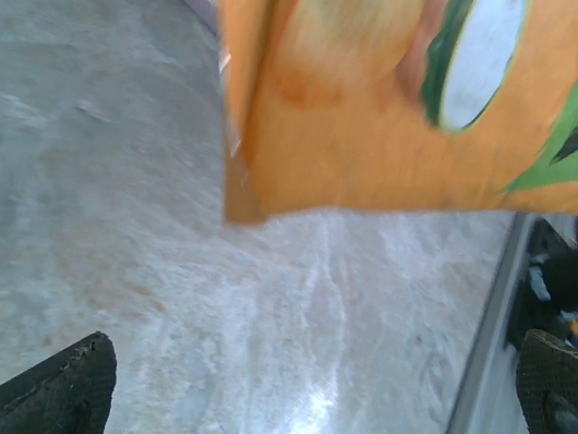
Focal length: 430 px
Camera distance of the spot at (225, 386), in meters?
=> 0.241 m
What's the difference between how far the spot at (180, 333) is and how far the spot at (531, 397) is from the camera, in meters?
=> 0.153 m
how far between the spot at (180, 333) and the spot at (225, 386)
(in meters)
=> 0.039 m
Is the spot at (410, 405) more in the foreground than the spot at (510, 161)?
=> no
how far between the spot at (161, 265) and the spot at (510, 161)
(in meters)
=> 0.195 m
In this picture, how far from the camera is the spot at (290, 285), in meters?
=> 0.291 m
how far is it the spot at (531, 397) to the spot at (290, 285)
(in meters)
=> 0.209 m
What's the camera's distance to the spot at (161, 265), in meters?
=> 0.252 m
